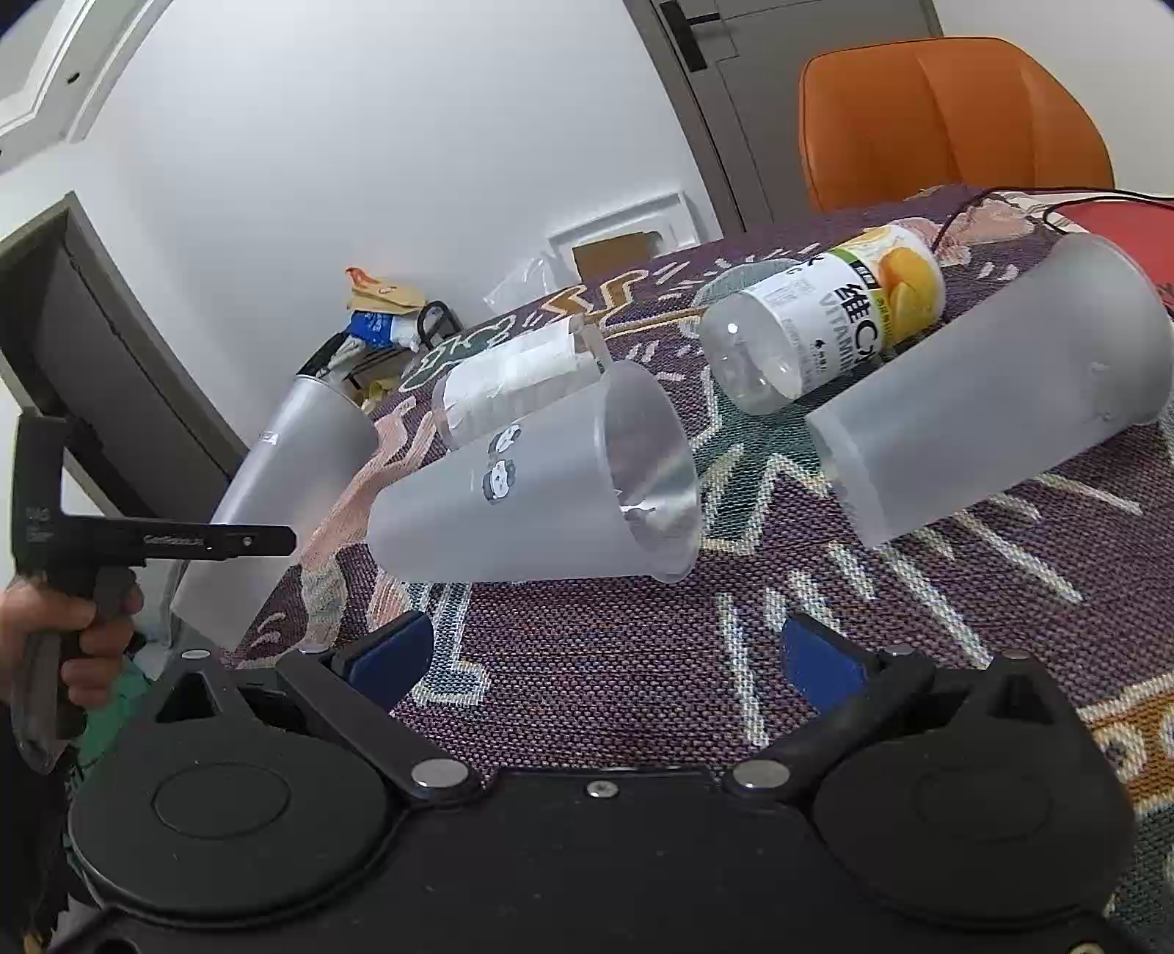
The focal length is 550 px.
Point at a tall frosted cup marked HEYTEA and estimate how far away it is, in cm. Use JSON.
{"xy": [588, 485], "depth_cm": 18.1}
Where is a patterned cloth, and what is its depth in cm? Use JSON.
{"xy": [1062, 568], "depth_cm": 14.1}
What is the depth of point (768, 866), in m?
0.041
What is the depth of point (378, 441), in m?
0.370
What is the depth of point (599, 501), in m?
0.182
